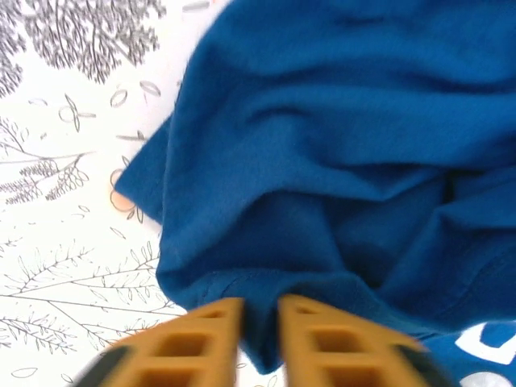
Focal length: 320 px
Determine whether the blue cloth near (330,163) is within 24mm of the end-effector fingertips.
no

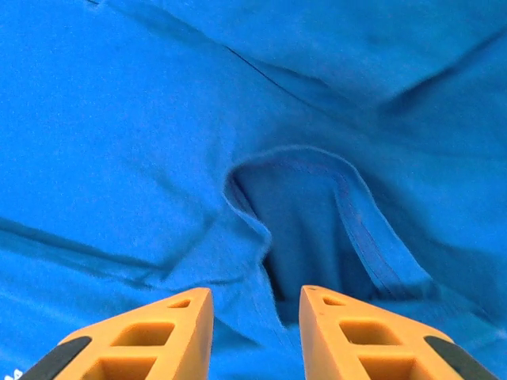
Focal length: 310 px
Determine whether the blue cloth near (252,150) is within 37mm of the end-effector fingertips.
no

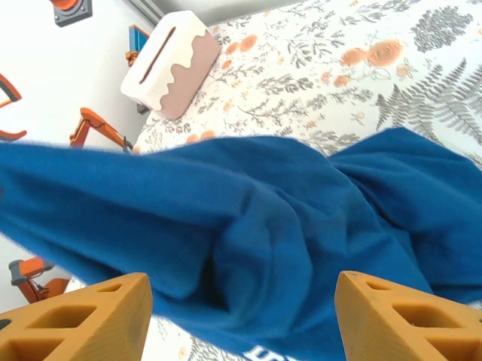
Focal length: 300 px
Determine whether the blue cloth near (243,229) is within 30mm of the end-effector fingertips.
no

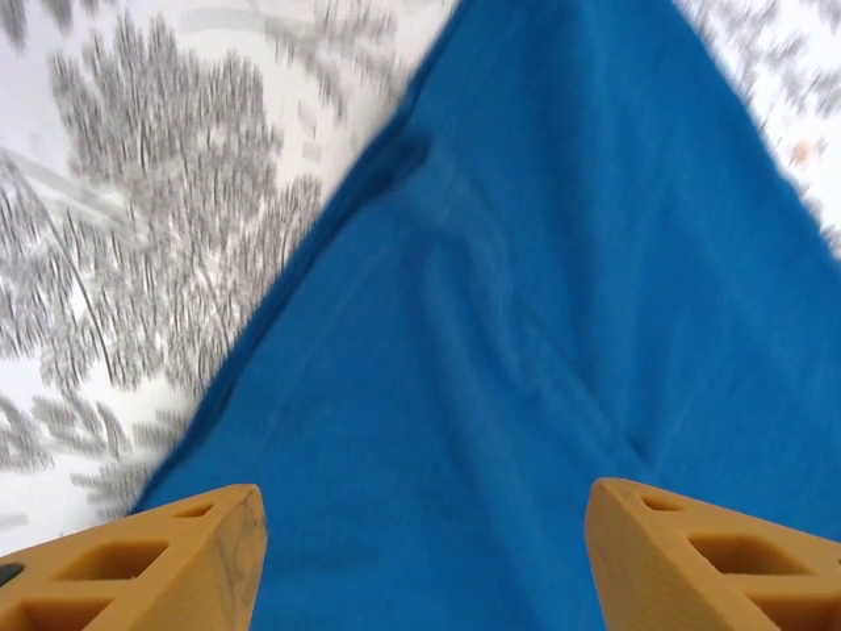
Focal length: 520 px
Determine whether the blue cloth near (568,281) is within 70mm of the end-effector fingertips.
no

